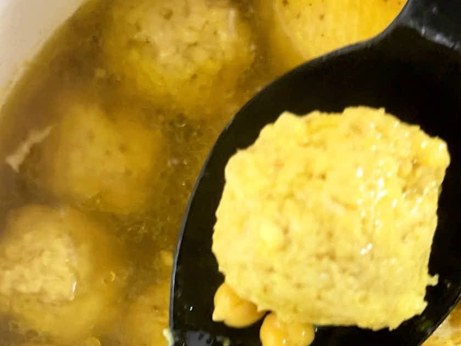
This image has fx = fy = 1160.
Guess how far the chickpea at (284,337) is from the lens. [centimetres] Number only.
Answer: 24.8
